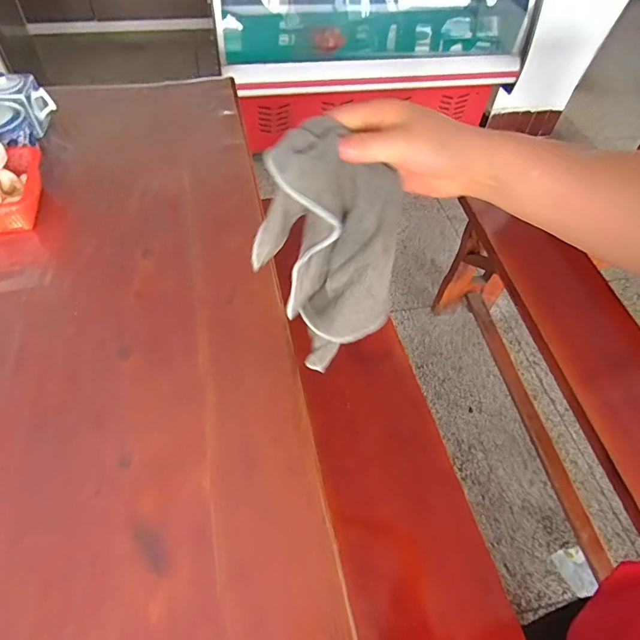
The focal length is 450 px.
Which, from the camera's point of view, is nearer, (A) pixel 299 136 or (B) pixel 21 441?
(A) pixel 299 136

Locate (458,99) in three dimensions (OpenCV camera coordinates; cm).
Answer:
(62.2, -99.4, 203.5)

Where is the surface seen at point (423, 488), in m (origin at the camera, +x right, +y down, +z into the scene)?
(0.170, 0.278, 0.745)

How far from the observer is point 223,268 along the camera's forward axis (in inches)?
23.55

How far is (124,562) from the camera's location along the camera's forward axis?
0.398 meters

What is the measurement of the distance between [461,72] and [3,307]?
1.930m

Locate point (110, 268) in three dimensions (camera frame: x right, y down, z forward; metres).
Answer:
(-0.276, -0.068, 0.596)

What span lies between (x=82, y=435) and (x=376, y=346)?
1.718 feet

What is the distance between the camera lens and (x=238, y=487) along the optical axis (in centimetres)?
43.7

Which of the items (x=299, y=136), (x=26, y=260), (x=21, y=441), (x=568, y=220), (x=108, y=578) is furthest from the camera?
(x=26, y=260)

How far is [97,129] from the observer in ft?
2.625

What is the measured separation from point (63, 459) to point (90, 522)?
72 mm

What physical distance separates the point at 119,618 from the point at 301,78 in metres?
1.791

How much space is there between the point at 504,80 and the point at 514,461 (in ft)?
5.203

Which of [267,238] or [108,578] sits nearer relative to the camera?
[267,238]

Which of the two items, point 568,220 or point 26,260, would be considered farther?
point 26,260

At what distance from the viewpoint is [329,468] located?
0.754m

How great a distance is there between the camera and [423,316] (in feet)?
5.068

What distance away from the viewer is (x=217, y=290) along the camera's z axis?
580 mm

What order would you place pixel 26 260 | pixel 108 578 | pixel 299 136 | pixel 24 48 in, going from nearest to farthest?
pixel 299 136
pixel 108 578
pixel 26 260
pixel 24 48

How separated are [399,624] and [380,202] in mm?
582

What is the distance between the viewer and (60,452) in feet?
1.484

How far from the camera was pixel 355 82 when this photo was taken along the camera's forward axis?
1.779 metres
